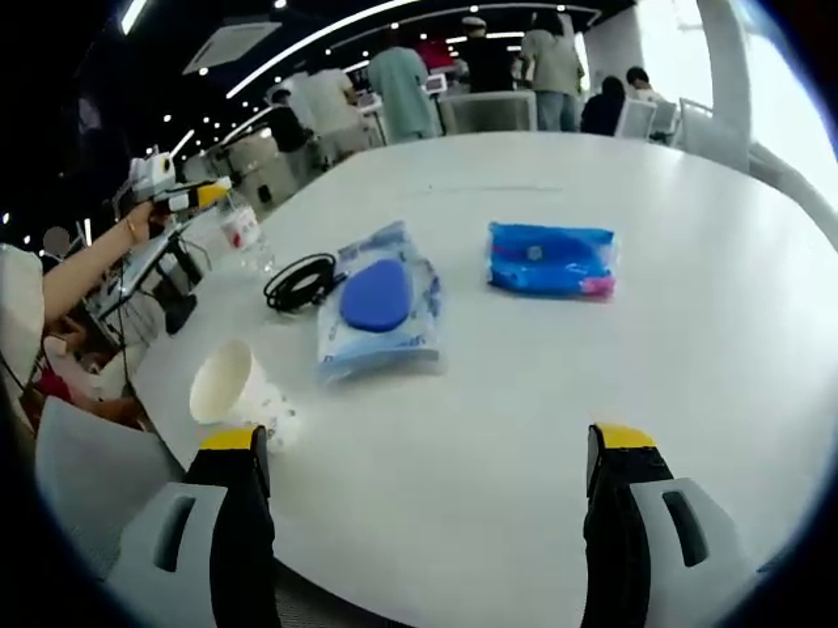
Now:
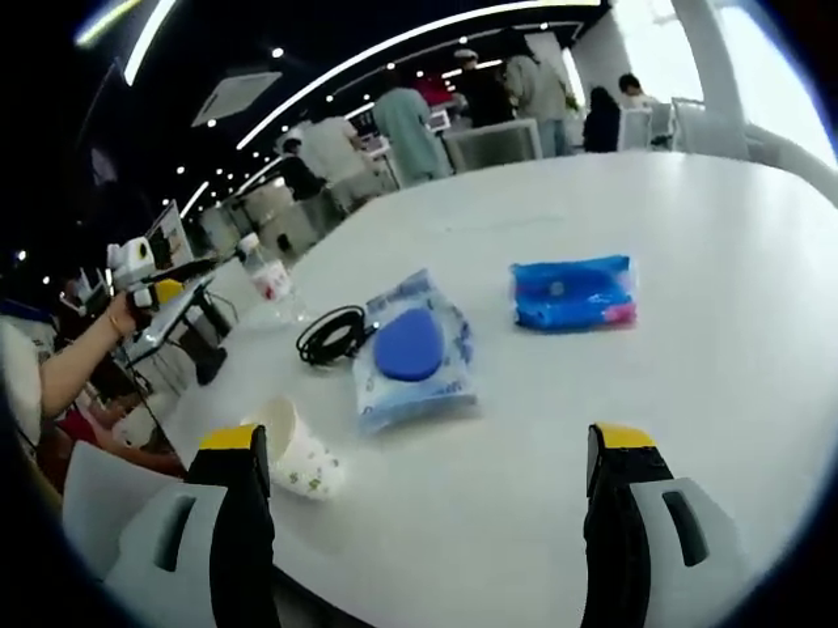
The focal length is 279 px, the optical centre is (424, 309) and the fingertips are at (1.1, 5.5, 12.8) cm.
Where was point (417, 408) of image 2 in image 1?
[379, 360]
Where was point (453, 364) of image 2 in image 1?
[420, 317]
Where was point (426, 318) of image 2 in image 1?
[397, 269]
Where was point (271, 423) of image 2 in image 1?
[227, 367]
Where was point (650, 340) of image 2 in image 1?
[626, 318]
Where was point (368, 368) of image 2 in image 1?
[333, 316]
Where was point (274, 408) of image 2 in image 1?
[231, 352]
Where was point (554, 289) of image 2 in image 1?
[531, 253]
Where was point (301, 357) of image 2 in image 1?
[268, 304]
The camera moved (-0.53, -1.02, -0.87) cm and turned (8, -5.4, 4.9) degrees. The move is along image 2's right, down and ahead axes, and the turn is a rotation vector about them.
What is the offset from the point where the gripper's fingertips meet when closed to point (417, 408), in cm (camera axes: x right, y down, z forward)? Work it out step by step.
Match in image 1: (379, 360)
Lens distortion: small
Corrected for the turn = (379, 360) rotated by (-8, 5.4, -4.9) degrees = (411, 404)
Shift in x = 411 − 417 = -6 px, too small to triangulate
Depth ≈ 21.4 cm
Right of the camera ≈ -0.6 cm
Down from the camera ≈ 8.0 cm
Offset = (right, down, depth) − fingertips = (-0.6, 8.0, 21.4) − (1.1, 5.5, 12.8) = (-1.7, 2.5, 8.6) cm
If I closed now, would that point be between the fingertips? no
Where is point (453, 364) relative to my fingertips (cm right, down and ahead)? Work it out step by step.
Match in image 1: (420, 317)
Lens distortion: small
Corrected for the turn = (420, 317) rotated by (-8, 5.4, -4.9) degrees = (449, 356)
Shift in y = 356 − 364 = -8 px, too small to triangulate
Depth ≈ 25.2 cm
Right of the camera = (x − centre x) × depth ÷ focal length = (453 − 424) × 25.2 ÷ 279 = 2.6 cm
Down from the camera = (y − centre y) × depth ÷ focal length = (364 − 309) × 25.2 ÷ 279 = 5.0 cm
Offset = (right, down, depth) − fingertips = (2.6, 5.0, 25.2) − (1.1, 5.5, 12.8) = (1.5, -0.5, 12.4) cm
If I closed now, would that point be between the fingertips? no
